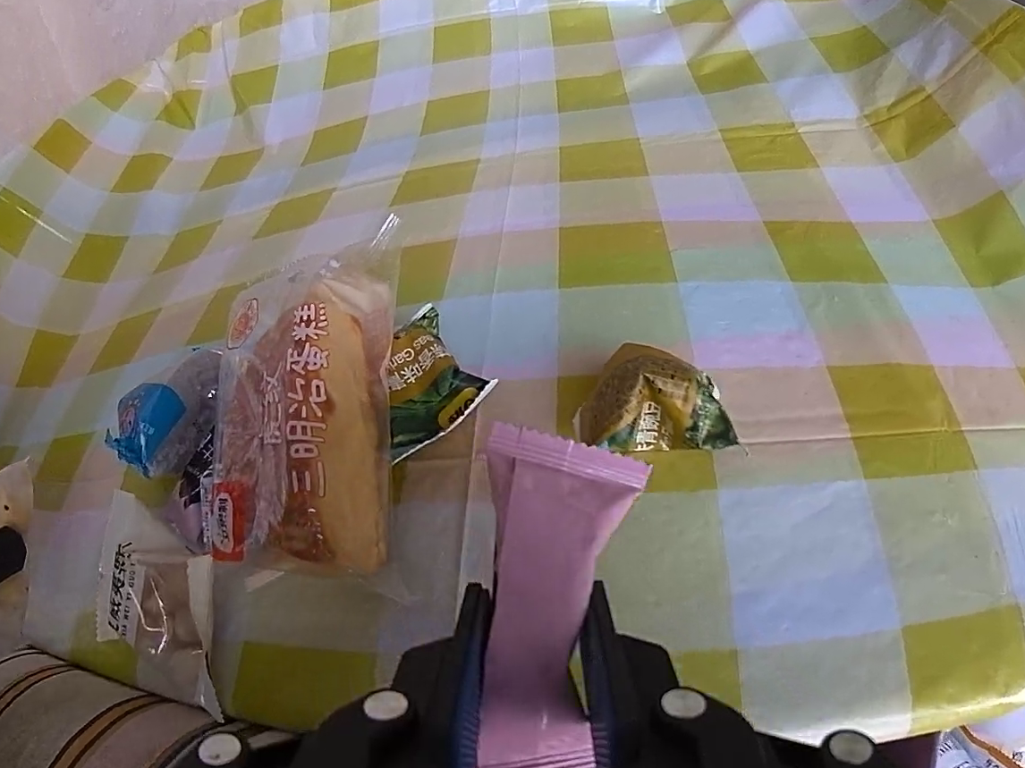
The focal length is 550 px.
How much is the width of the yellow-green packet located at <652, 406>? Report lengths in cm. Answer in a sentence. The real width of the yellow-green packet located at <652, 406> is roughly 4.3cm.
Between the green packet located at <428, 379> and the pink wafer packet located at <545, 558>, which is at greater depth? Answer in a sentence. Of the green packet located at <428, 379> and the pink wafer packet located at <545, 558>, the one farther from the camera is the green packet.
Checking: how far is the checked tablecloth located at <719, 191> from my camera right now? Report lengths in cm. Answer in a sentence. The picture puts the checked tablecloth located at <719, 191> at a depth of 28.3cm.
